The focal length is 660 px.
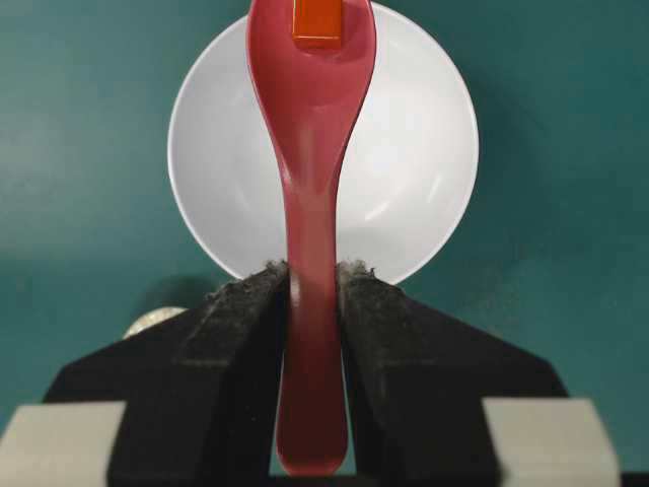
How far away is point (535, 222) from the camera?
381 millimetres

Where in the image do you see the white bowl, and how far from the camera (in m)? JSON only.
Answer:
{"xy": [426, 152], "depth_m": 0.359}

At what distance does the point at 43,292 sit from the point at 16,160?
8.2 centimetres

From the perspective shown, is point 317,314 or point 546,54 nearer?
point 317,314

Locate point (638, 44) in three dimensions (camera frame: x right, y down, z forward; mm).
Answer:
(185, -122, 383)

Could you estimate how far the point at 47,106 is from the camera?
40.2 cm

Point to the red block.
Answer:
(316, 22)

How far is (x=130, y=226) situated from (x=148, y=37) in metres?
0.116

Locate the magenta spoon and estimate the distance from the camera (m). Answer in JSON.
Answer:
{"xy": [311, 152], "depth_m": 0.167}

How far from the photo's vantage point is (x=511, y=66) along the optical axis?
0.386 metres

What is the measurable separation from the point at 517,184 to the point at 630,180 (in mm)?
64

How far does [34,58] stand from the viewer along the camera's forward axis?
0.403m

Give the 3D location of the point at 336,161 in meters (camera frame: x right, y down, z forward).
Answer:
(0.004, -0.023, 0.167)

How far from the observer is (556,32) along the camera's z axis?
15.18 inches

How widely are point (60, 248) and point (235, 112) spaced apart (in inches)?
5.43

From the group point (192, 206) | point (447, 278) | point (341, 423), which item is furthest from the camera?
point (447, 278)

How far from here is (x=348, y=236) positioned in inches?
14.59

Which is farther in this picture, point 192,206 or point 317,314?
point 192,206

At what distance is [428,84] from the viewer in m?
0.342

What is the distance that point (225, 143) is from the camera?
360mm
